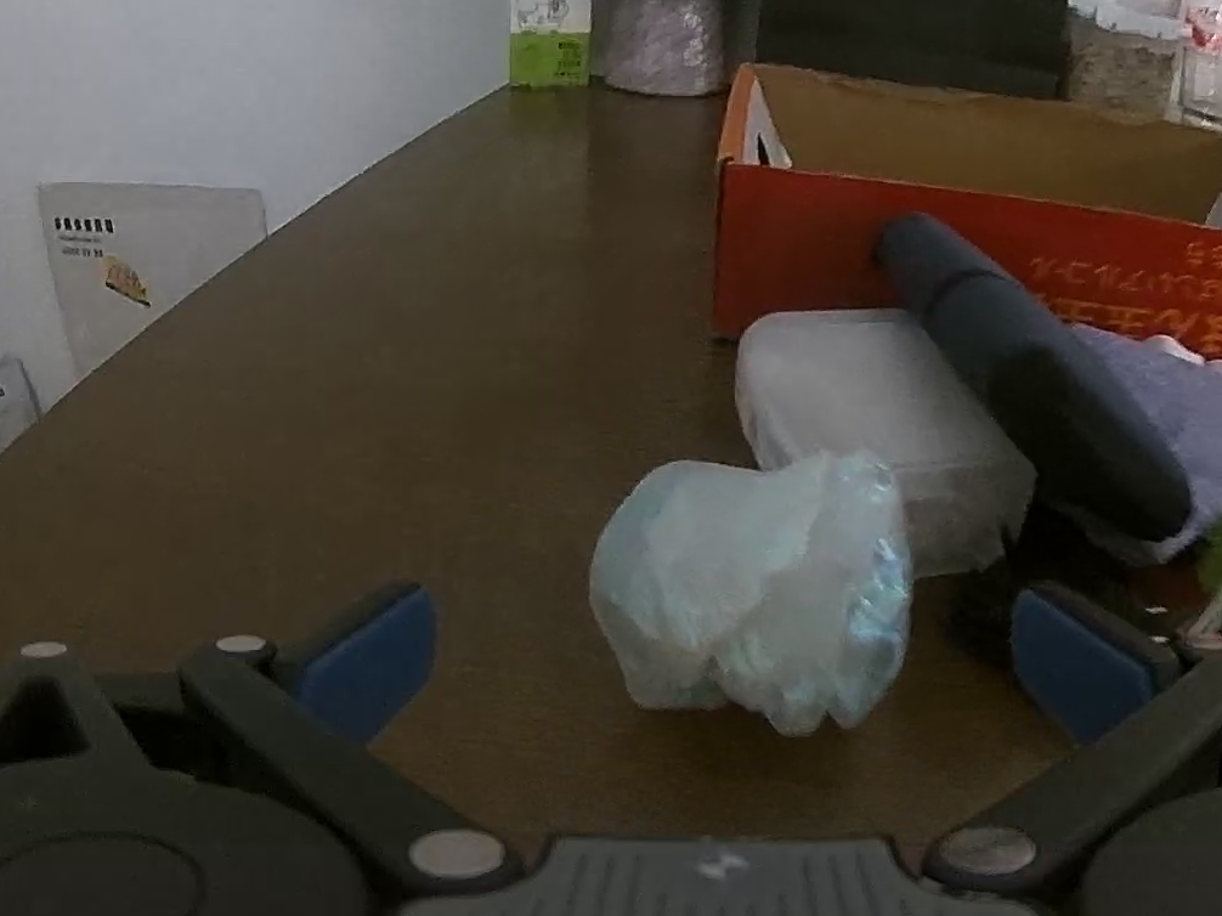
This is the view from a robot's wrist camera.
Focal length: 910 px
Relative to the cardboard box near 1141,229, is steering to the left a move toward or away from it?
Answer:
away from
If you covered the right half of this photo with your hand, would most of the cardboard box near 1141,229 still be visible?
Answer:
no
